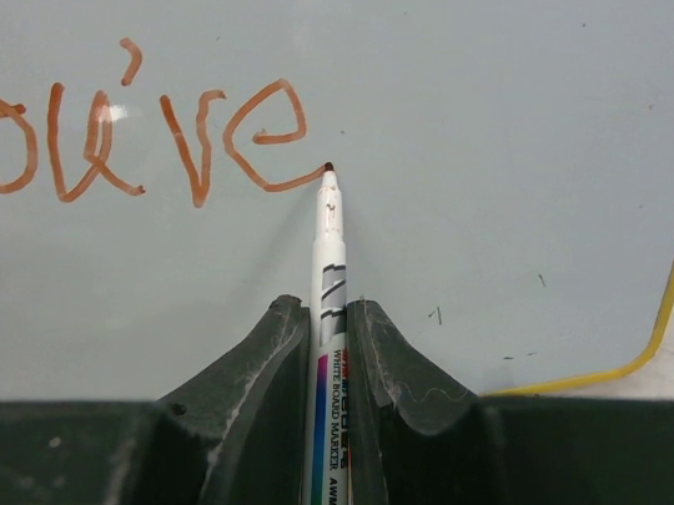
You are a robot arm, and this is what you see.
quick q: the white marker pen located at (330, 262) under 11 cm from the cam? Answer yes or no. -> no
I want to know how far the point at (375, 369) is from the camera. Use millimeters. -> 90 mm
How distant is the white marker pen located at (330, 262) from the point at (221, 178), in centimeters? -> 4.7 cm
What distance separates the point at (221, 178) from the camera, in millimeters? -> 169 mm
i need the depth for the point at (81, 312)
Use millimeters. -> 186 mm
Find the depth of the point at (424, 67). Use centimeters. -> 16.1 cm
